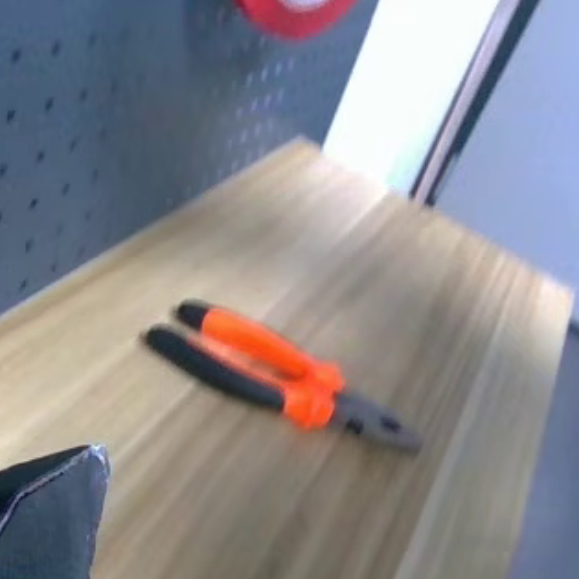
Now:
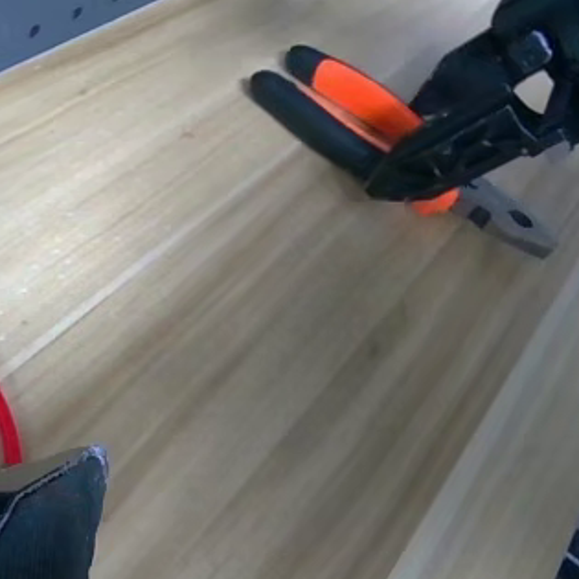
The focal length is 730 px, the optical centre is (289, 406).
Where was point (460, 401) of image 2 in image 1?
out of view
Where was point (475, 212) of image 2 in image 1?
[350, 422]
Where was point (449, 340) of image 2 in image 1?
[342, 547]
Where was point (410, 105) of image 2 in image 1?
[288, 337]
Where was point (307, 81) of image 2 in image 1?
[197, 328]
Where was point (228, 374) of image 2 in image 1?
out of view
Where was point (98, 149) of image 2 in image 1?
[12, 419]
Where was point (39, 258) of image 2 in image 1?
out of view
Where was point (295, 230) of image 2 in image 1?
[194, 467]
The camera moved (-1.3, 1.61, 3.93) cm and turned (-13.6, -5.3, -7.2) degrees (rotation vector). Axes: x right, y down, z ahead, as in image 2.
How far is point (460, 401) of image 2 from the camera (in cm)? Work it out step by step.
Match in image 1: out of view, so can't triangulate
Depth ≈ 28.6 cm
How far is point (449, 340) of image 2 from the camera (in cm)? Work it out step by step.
Match in image 1: (342, 547)
Lens distortion: small
With the camera's turn undone = (342, 547) rotated by (13.6, 5.3, 7.2) degrees = (402, 383)
Parallax in x = 402 − 449 = -47 px
Pixels from centre = 402 − 289 = 113 px
Depth = (focal length × move right − pixels from centre × move ahead) ÷ parallax = (730 × (-1.3) − 113 × 3.93) ÷ (-47) = (-949 − 444.09) ÷ (-47) = -1393.09 ÷ (-47) = 29.6 cm
